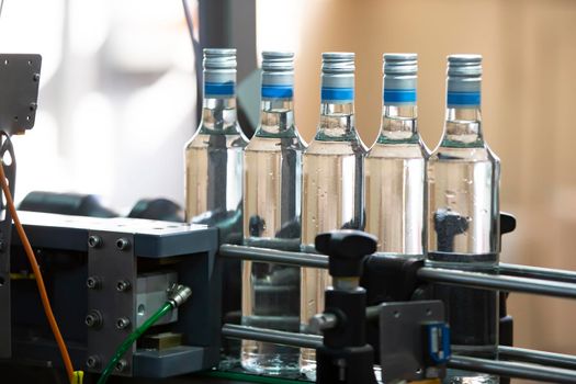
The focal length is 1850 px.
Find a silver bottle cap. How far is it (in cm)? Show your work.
Pixel: (464, 80)
Edge pixels: (462, 106), (465, 55)
Apparent size = sqrt((465 - 462)^2 + (106 - 55)^2) = 51 px
Real size ≈ 4.4 cm
Depth = focal length * real size / apparent size = 1850 * 4.4 / 51 = 159.6 cm
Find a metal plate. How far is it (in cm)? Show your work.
Pixel: (139, 228)
Edge pixels: (23, 224), (214, 244)
Apparent size = sqrt((214 - 23)^2 + (244 - 224)^2) = 192 px
Real size ≈ 17.6 cm
Depth = focal length * real size / apparent size = 1850 * 17.6 / 192 = 169.6 cm
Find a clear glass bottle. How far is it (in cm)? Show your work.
Pixel: (330, 180)
Edge pixels: (306, 375), (346, 53)
Apparent size = sqrt((346 - 306)^2 + (375 - 53)^2) = 324 px
Real size ≈ 28.9 cm
Depth = focal length * real size / apparent size = 1850 * 28.9 / 324 = 165.0 cm
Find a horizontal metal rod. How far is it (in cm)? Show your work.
Pixel: (274, 256)
Edge pixels: (219, 249), (327, 262)
Apparent size = sqrt((327 - 219)^2 + (262 - 249)^2) = 109 px
Real size ≈ 9.6 cm
Depth = focal length * real size / apparent size = 1850 * 9.6 / 109 = 162.9 cm
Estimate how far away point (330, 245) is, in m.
1.477
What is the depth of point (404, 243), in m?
1.610
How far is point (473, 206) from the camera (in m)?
1.586
